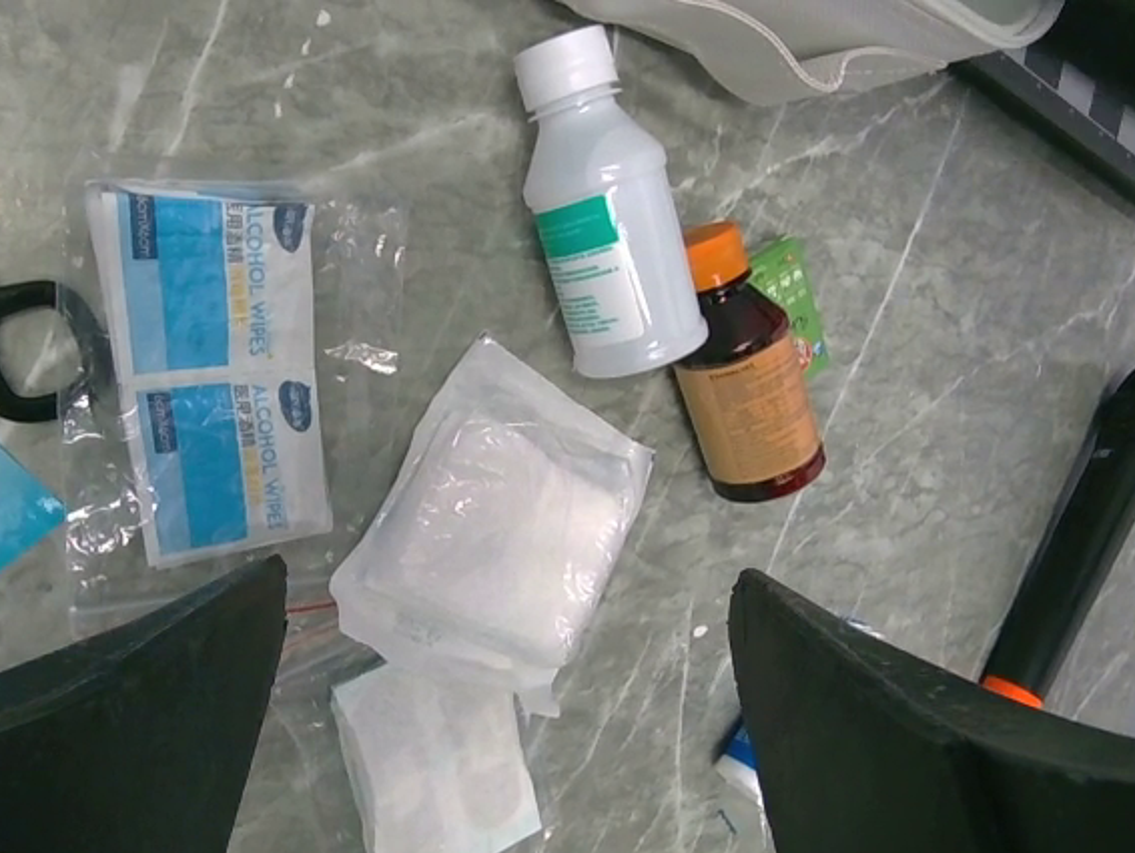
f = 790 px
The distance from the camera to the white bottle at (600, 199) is 230mm.
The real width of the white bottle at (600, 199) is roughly 40mm.
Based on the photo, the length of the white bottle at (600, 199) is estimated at 99mm.
